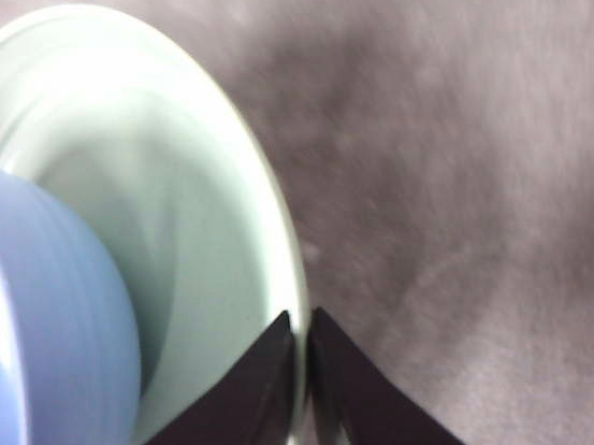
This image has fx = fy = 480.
the spot at pixel (295,220)/the spot at pixel (41,147) farther from lens: The spot at pixel (295,220).
camera-to-spot at pixel (562,135) distance: 163 mm.
the spot at pixel (556,370) distance to camera: 150 mm.
